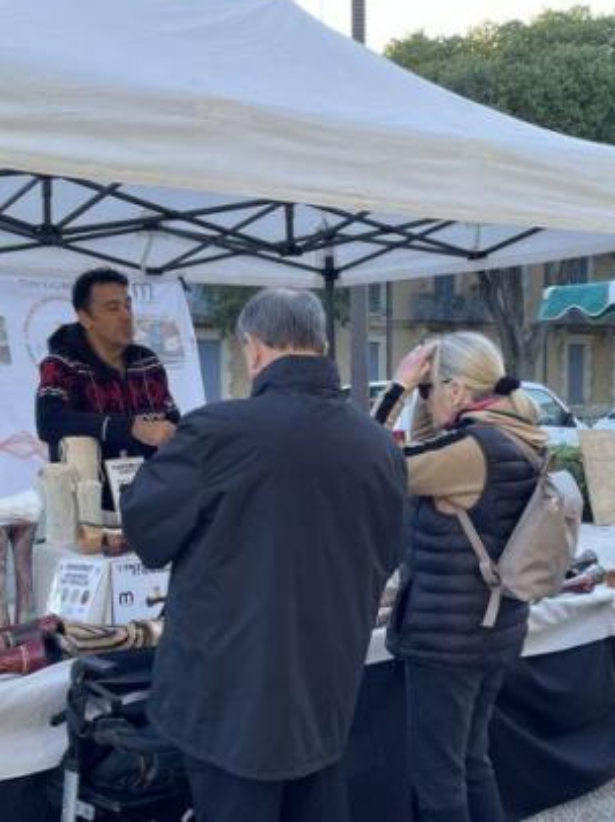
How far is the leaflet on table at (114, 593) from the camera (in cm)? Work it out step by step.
Edges: (48, 587), (168, 587)
True size ≈ 31.7 cm
Size in the image = 168 - 48 = 120 px
Focal length ≈ 1070 px
Depth = focal length · true size / size in the image = 1070 · 31.7 / 120 = 282.7 cm
